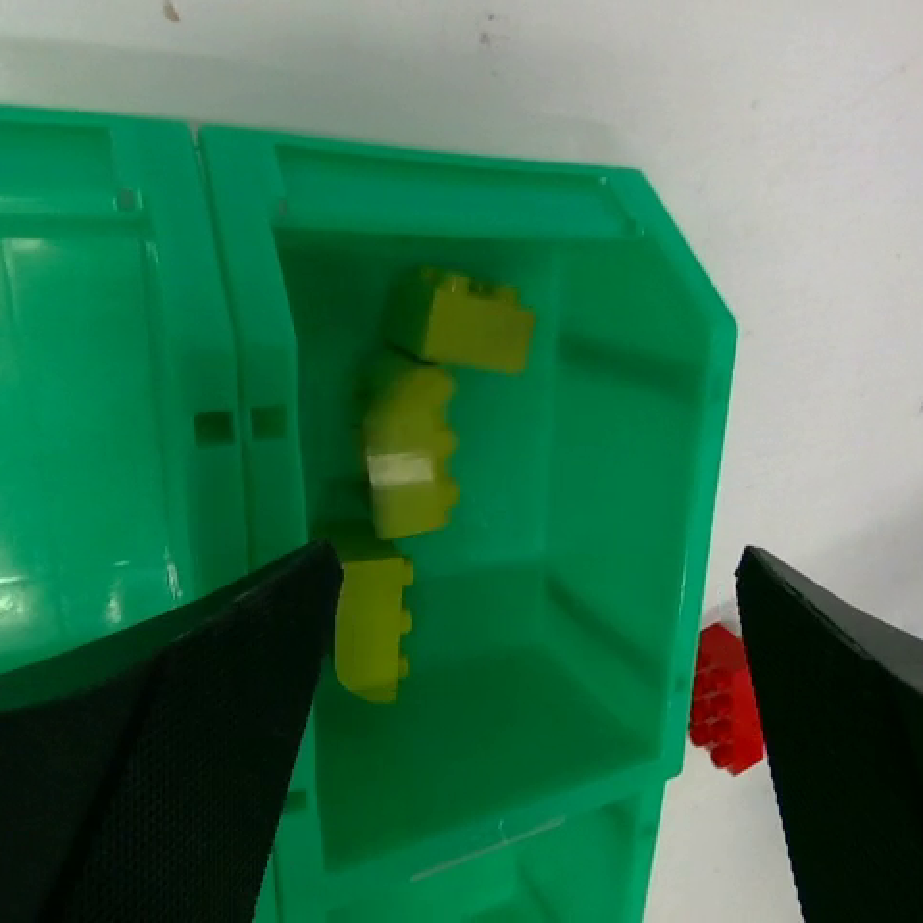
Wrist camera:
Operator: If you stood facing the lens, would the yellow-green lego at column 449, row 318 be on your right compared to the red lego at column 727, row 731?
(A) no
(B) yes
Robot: B
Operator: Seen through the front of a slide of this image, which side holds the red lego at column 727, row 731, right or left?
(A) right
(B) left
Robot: A
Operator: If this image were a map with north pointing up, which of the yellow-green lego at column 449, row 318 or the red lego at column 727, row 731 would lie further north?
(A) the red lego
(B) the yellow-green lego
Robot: B
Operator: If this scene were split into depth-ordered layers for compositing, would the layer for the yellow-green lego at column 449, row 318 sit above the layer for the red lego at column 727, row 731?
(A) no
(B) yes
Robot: B
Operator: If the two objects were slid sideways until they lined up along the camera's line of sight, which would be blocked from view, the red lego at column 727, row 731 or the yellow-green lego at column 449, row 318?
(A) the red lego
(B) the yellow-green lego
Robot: A
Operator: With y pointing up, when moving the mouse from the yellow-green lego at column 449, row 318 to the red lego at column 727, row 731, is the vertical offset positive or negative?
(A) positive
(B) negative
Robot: B
